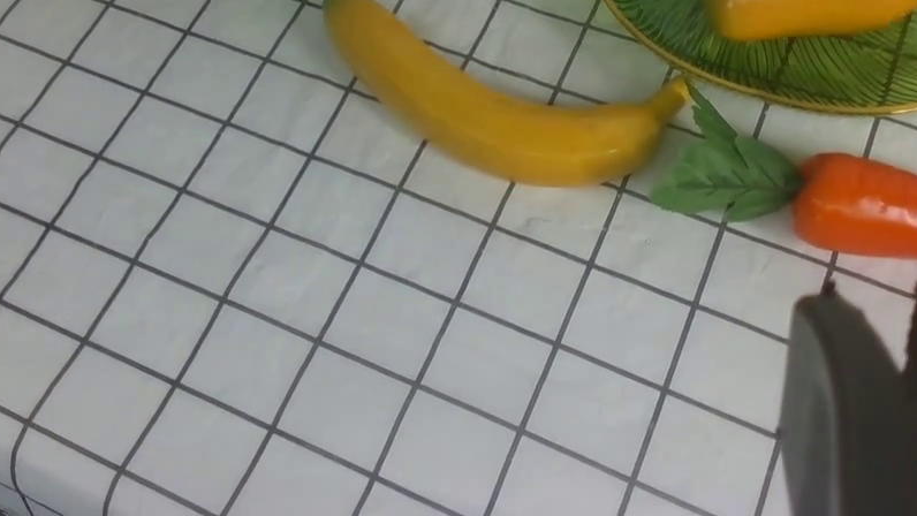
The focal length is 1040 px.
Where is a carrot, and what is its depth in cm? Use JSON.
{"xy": [872, 212], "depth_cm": 43.1}
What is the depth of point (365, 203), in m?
0.490
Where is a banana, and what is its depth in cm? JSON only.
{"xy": [545, 145], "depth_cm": 46.4}
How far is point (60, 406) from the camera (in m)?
0.450
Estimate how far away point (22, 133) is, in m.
0.523
